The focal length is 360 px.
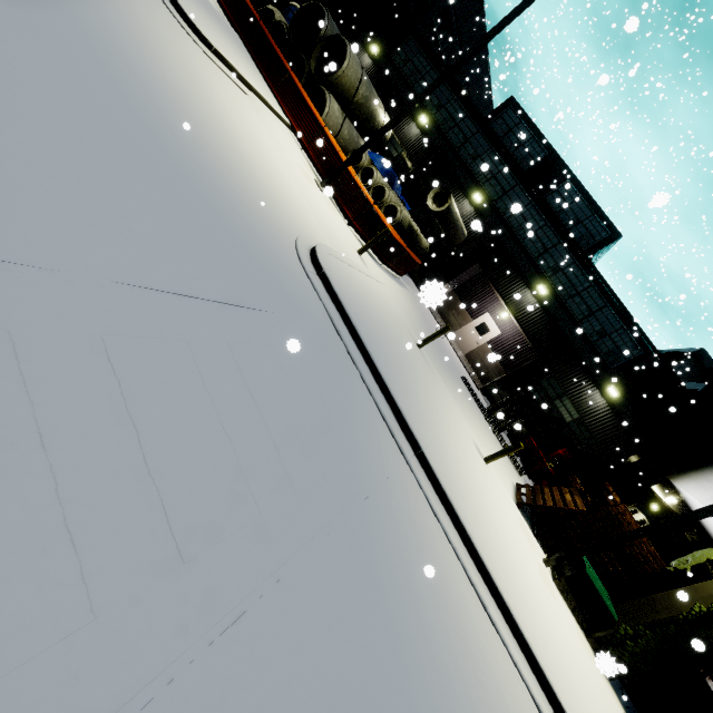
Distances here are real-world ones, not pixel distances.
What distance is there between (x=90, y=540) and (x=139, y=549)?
0.30m

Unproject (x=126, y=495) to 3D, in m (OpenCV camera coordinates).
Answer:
(-1.57, 0.94, 2.43)

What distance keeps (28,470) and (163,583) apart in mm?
1069

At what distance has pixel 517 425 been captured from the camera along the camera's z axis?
26.4 feet

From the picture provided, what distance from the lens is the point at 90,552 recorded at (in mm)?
2100

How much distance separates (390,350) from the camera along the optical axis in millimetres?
8680

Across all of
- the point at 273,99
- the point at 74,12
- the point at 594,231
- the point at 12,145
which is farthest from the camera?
the point at 594,231

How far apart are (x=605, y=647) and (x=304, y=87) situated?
2237cm

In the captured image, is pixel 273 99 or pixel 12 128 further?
pixel 273 99

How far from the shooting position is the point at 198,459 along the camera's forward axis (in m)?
3.02

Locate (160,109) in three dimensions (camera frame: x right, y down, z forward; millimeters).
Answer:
(-3284, -4145, 5988)

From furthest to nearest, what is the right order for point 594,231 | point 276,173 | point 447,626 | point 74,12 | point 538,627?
1. point 594,231
2. point 276,173
3. point 538,627
4. point 74,12
5. point 447,626

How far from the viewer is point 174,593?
234 centimetres

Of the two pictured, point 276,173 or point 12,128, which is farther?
point 276,173

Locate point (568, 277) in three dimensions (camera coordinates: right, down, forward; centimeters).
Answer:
(1074, -398, 1805)

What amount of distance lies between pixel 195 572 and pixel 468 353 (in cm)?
2092

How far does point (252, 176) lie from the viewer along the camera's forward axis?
796cm

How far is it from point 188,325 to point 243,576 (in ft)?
8.00

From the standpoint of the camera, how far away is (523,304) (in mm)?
18750

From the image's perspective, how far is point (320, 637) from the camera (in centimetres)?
308

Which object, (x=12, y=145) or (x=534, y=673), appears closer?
(x=12, y=145)

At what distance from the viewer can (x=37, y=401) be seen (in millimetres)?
2279

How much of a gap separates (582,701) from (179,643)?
27.8 ft
